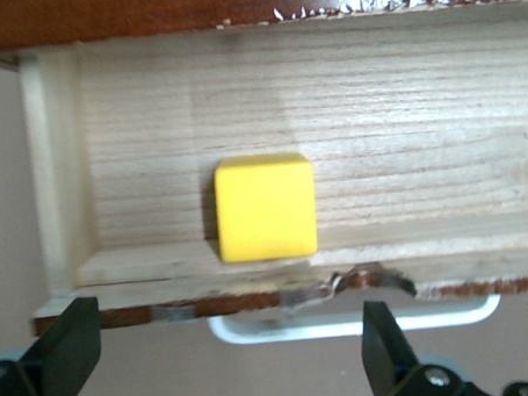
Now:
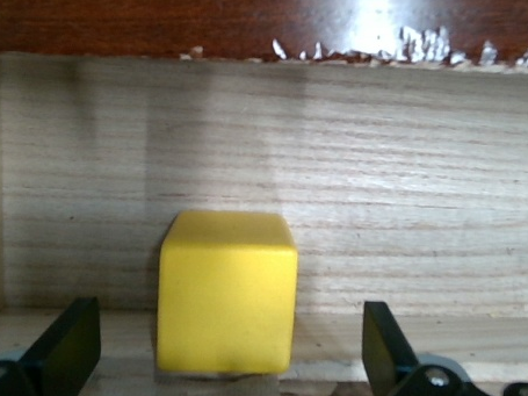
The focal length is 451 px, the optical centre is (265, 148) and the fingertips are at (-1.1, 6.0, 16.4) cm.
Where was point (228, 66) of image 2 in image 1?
[245, 42]
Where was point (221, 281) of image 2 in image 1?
[259, 191]
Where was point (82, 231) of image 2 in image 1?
[152, 183]
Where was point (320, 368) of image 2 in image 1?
[342, 254]
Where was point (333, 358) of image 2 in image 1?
[350, 246]
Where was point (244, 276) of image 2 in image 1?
[275, 184]
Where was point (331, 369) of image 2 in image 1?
[350, 255]
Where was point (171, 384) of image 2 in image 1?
[233, 274]
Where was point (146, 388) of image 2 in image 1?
[216, 276]
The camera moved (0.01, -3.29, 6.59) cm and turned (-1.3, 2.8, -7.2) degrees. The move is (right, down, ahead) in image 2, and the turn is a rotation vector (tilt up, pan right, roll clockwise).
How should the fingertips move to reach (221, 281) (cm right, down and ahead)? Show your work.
Match in image 1: (259, 191)
Lens distortion: small
Without the rotation = (259, 191) rotated by (1.3, -2.8, 7.2) degrees = (232, 178)
Disparity in y = 178 - 281 = -103 px
Pixels from centre = 178 - 148 = 30 px
Depth = (focal length * move down - pixels from centre * move ahead) / disparity = (451 * (-3.29) - 30 * 6.59) / (-103) = (-1483.79 - 197.7) / (-103) = -1681.49 / (-103) = 16.3 cm
Right of the camera = (x - centre x) * depth / focal length = (221 - 265) * 16.3 / 451 = -1.6 cm
Down from the camera = (y - centre y) * depth / focal length = (281 - 148) * 16.3 / 451 = 4.8 cm
Offset = (right, down, depth) - fingertips = (-1.6, 4.8, 16.3) - (-1.1, 6.0, 16.4) = (-0.5, -1.2, -0.1) cm
Between the fingers? maybe
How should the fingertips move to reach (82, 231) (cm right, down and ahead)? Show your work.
Match in image 1: (152, 183)
Lens distortion: small
Without the rotation = (152, 183) rotated by (1.3, -2.8, 7.2) degrees = (126, 157)
Disparity in y = 157 - 231 = -74 px
Pixels from centre = 157 - 148 = 9 px
Depth = (focal length * move down - pixels from centre * move ahead) / disparity = (451 * (-3.29) - 9 * 6.59) / (-74) = (-1483.79 - 59.31) / (-74) = -1543.1 / (-74) = 20.9 cm
Right of the camera = (x - centre x) * depth / focal length = (82 - 265) * 20.9 / 451 = -8.5 cm
Down from the camera = (y - centre y) * depth / focal length = (231 - 148) * 20.9 / 451 = 3.8 cm
Offset = (right, down, depth) - fingertips = (-8.5, 3.8, 20.9) - (-1.1, 6.0, 16.4) = (-7.4, -2.2, 4.5) cm
Between the fingers? no
